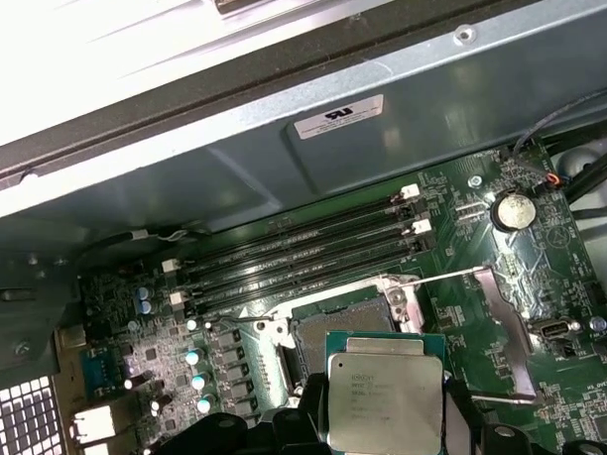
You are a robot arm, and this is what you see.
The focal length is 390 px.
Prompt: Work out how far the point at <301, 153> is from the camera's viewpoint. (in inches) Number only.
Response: 6.1

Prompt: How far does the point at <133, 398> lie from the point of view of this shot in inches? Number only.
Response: 9.5

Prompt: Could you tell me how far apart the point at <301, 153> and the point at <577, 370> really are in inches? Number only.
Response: 7.6

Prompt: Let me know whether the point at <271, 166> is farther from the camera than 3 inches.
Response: Yes.

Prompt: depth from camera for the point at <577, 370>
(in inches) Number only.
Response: 8.4

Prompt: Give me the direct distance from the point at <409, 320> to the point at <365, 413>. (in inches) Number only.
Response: 3.4

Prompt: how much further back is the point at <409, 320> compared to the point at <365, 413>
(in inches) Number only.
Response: 3.0

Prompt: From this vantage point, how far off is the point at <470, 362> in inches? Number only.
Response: 8.7

